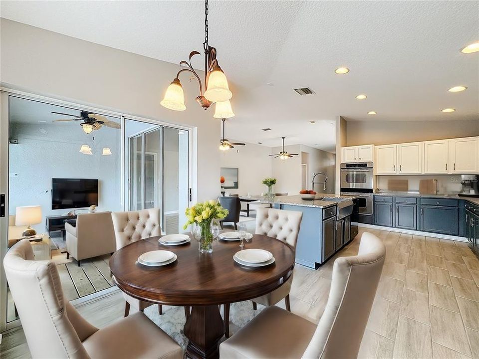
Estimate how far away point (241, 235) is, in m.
1.69
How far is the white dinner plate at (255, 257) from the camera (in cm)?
142.2
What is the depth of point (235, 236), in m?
1.92
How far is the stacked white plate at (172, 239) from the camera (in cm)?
179.5
